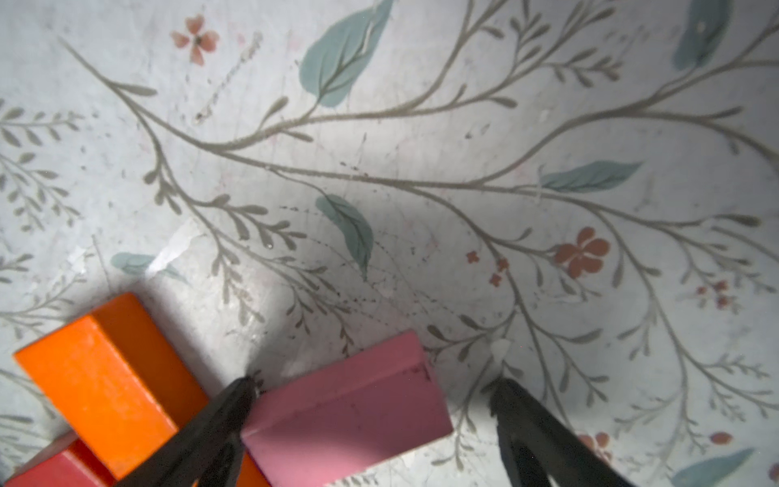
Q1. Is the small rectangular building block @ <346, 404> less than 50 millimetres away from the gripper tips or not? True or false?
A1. True.

